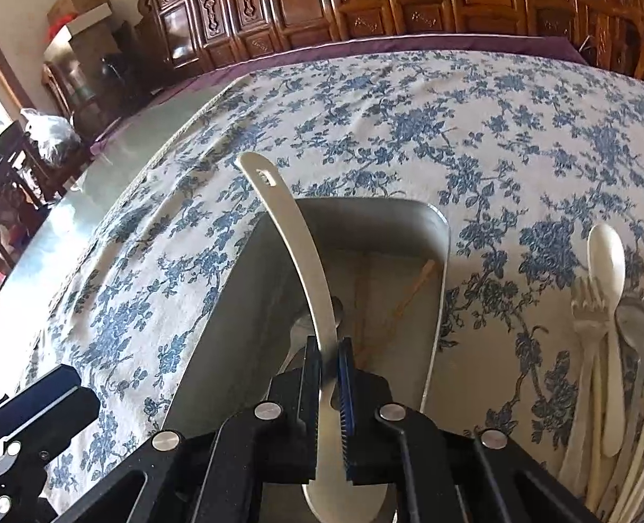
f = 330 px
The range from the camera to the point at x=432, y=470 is 0.056 m.
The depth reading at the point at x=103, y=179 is 0.556 m.
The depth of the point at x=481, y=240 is 0.218 m.
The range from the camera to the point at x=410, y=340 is 0.189 m.
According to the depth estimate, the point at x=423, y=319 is 0.195 m from the camera.
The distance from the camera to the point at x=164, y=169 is 0.448 m.
